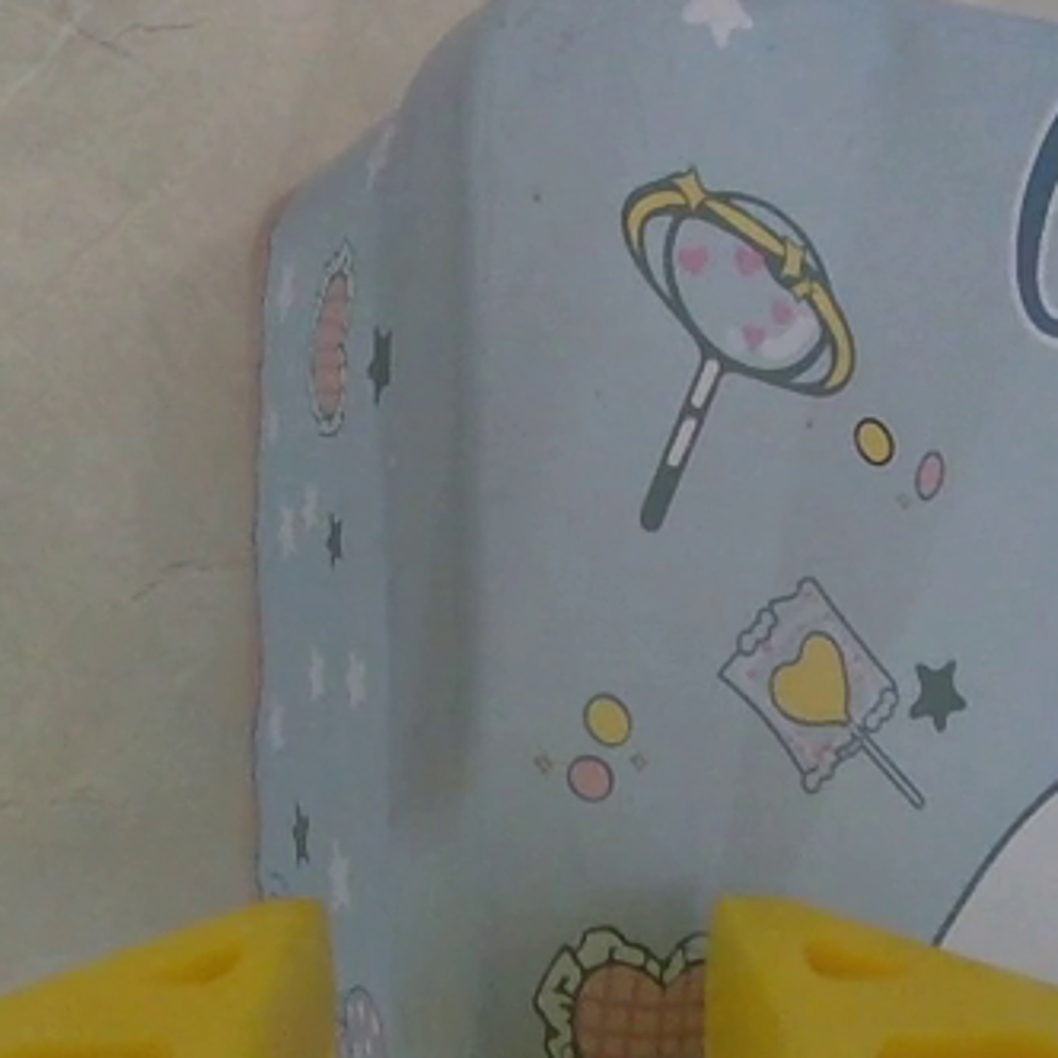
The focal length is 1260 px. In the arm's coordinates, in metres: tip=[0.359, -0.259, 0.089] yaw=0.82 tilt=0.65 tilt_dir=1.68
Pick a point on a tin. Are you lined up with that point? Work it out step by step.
Tin: at (846, 358)
Going straight down, the gripper lands at: (518, 965)
Offset right in the image ~ 0.023 m
Offset up in the image ~ 0.045 m
Image right, in the arm's axes = (cos(yaw), sin(yaw)) = (cos(0.82), sin(0.82)) = (0.682, 0.731)
Image up, in the arm's axes = (-sin(yaw), cos(yaw)) = (-0.731, 0.682)
Move = offset right * image right + offset up * image up = 0.023 * (0.682, 0.731) + 0.045 * (-0.731, 0.682) = (-0.017, 0.048) m
Goal = tip + move = (0.359, -0.259) + (-0.017, 0.048) = (0.342, -0.211) m
Length of the move = sqrt((-0.017)**2 + 0.048**2) = 0.051 m
Lined up (within 0.02 m)? 0.051 >= 0.02, so no
